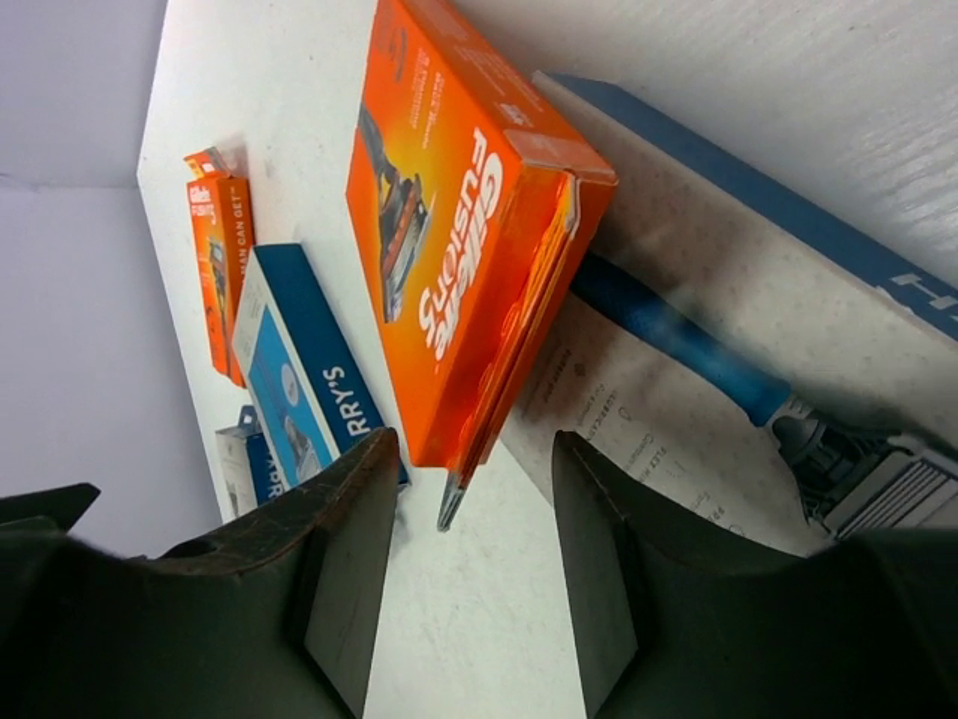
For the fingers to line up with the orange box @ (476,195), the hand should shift 3 millimetres to the right.
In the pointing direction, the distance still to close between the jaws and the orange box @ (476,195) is 40 millimetres.
